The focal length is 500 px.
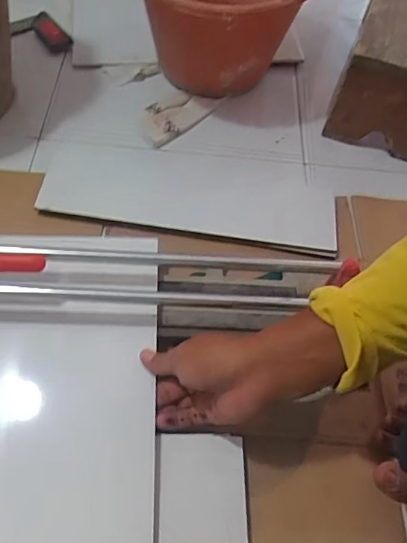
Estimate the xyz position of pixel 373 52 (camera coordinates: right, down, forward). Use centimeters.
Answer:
(22.7, -29.4, 68.8)

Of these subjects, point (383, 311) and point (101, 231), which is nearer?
point (383, 311)

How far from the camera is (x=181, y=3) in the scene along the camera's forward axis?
0.64 m

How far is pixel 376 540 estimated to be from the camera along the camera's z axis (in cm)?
49.8

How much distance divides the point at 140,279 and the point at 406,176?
466 millimetres

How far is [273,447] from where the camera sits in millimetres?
529

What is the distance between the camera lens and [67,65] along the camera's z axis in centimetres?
83.3

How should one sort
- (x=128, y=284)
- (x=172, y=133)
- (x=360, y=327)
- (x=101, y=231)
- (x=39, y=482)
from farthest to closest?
(x=172, y=133) > (x=101, y=231) > (x=128, y=284) > (x=39, y=482) > (x=360, y=327)

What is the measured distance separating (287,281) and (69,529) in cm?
35.9

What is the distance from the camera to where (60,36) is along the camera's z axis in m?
0.89

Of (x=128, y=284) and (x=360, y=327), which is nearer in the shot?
(x=360, y=327)

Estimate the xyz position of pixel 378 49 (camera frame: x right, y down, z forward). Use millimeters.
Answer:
(235, -301, 694)

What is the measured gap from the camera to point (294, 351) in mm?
443

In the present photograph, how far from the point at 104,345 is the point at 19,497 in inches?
6.58

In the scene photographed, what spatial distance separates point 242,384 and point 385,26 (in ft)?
1.86

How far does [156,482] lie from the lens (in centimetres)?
48.6

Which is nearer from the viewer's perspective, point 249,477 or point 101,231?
point 249,477

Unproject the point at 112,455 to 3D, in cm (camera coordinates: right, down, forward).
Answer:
(-9.1, 18.4, 49.2)

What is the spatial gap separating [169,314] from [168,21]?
37.5cm

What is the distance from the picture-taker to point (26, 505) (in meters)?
0.46

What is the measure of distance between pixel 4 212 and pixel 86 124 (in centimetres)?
20.0

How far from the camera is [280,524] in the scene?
19.26 inches

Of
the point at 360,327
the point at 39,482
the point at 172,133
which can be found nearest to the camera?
the point at 360,327
